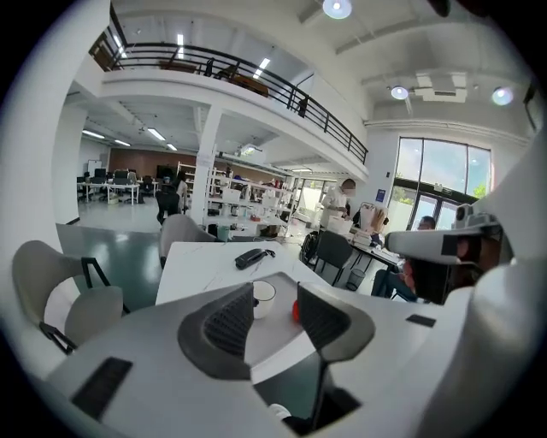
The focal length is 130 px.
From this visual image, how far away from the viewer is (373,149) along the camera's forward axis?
390.4 centimetres

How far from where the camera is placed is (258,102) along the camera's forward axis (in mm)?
1844

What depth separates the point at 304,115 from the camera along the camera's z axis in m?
2.578

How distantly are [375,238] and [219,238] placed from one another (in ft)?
7.955

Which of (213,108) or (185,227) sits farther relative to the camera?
(213,108)

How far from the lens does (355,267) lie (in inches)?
90.94

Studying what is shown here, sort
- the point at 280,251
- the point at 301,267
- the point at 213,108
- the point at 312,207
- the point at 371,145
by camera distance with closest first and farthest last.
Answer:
the point at 301,267 < the point at 280,251 < the point at 213,108 < the point at 371,145 < the point at 312,207

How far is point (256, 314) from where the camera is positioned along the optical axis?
0.311 metres

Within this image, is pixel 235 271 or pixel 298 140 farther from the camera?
pixel 298 140

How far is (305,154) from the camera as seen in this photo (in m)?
3.915

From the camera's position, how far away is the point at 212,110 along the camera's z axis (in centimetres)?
165.6

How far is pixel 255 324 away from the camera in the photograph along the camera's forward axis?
0.997 ft

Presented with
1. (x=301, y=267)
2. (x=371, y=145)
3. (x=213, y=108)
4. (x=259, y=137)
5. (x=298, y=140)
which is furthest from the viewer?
(x=371, y=145)

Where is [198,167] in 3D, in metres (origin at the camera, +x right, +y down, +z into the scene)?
(-1.243, -0.859, 1.860)

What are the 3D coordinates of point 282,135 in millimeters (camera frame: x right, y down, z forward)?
(182, -1830, 2516)

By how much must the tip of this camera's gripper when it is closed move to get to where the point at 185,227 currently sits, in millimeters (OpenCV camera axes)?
(-718, 17, 807)

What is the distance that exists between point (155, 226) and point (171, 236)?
7.839 ft

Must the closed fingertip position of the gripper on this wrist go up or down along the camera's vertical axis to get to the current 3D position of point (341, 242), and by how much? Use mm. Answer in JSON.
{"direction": "down", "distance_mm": 216}

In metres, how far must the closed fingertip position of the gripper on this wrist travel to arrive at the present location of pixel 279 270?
0.547

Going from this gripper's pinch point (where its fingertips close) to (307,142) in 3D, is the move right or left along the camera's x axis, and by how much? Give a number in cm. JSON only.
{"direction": "right", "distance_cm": 74.6}

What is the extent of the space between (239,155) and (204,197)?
51.69 inches

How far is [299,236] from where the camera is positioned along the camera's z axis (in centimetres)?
394.3

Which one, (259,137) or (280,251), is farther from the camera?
(259,137)

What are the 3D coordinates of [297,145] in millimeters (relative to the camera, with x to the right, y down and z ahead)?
(659, -2067, 3253)

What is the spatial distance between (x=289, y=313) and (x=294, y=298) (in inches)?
3.02

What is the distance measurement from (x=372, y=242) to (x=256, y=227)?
8.075 ft

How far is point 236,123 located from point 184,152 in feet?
11.535
